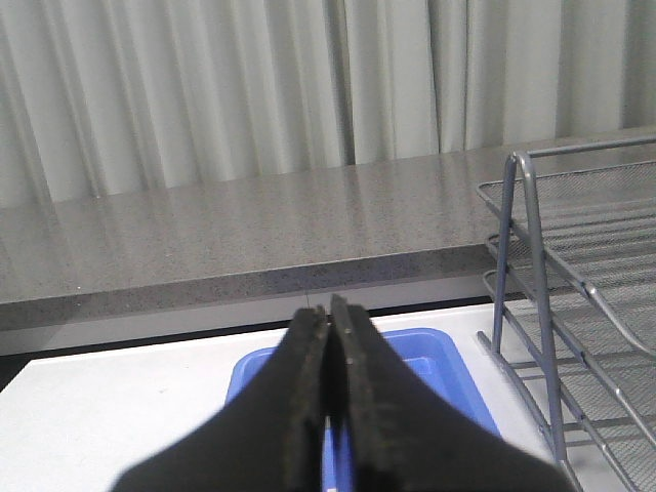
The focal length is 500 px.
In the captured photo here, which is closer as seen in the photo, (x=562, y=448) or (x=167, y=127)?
(x=562, y=448)

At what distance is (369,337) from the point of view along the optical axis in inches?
4.01

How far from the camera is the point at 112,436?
562 millimetres

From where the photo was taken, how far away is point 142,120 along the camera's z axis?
4.142 ft

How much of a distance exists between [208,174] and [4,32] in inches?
22.26

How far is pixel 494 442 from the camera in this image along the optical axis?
6.8 cm

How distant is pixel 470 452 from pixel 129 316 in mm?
738

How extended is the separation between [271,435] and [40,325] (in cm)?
78.6

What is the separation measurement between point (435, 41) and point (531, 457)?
1.235 metres

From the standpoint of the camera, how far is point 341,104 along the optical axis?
4.053 ft

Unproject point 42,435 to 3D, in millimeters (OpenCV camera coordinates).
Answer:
(-327, 242, 579)

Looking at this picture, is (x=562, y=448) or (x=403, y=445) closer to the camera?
(x=403, y=445)

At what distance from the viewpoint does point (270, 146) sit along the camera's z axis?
126.3 cm

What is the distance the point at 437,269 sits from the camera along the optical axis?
0.712 m

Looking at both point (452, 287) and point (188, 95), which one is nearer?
point (452, 287)

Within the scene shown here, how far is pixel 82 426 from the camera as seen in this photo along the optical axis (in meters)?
0.583

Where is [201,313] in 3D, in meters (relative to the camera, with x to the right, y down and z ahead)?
(-0.185, 0.131, 0.732)

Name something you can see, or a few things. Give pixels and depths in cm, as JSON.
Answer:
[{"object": "blue tray", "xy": [451, 359], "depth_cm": 56.4}]
